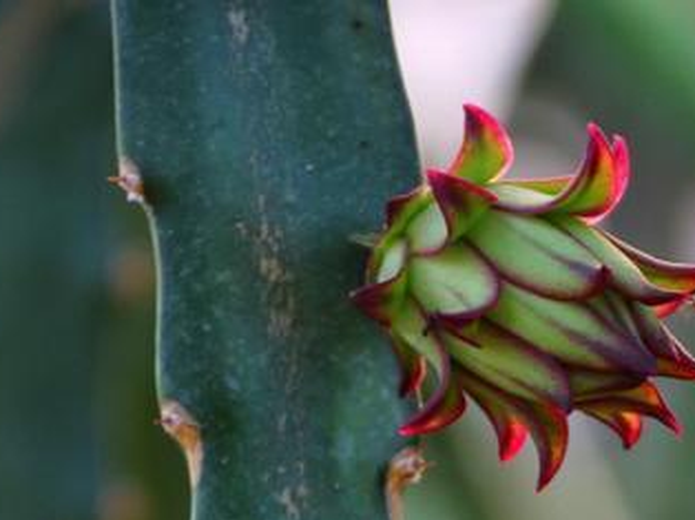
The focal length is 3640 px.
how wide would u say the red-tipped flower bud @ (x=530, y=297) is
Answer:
About 52 mm
